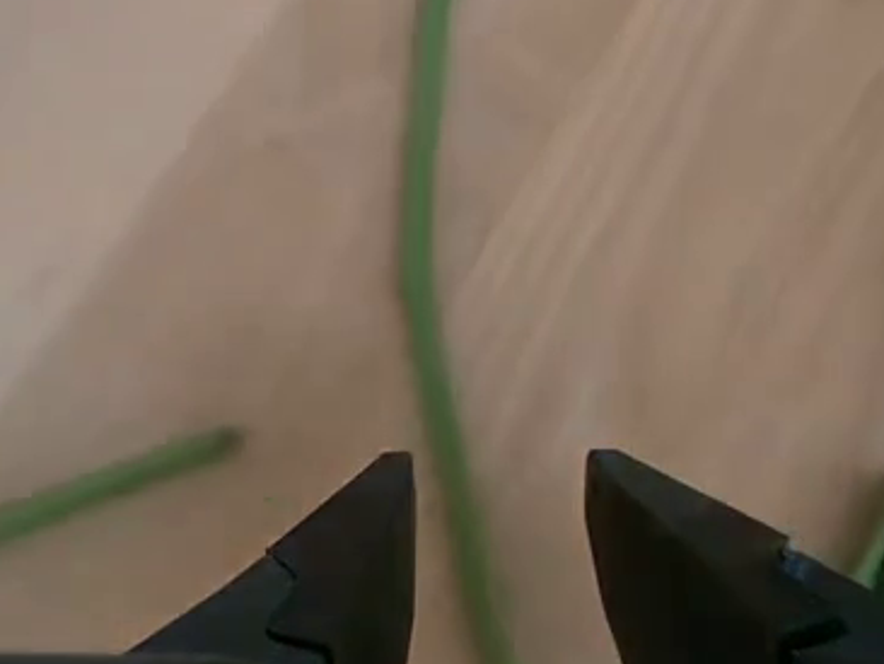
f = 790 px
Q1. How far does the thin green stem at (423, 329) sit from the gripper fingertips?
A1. 0.030 metres

